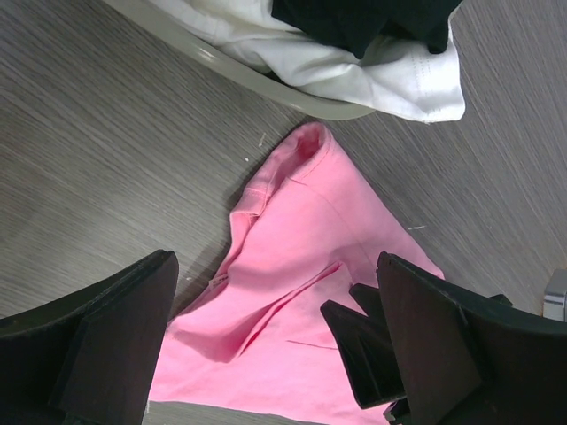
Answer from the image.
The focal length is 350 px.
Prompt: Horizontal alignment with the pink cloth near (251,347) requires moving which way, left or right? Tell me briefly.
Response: For the pink cloth, it's left.

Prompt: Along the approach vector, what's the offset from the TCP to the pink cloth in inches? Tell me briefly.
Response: The pink cloth is 0.9 inches ahead.

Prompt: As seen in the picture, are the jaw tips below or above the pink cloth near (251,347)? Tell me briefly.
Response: The jaw tips appear above the pink cloth near (251,347) in the picture.

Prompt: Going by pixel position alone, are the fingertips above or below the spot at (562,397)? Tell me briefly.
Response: In the frame, the fingertips are above the spot at (562,397).

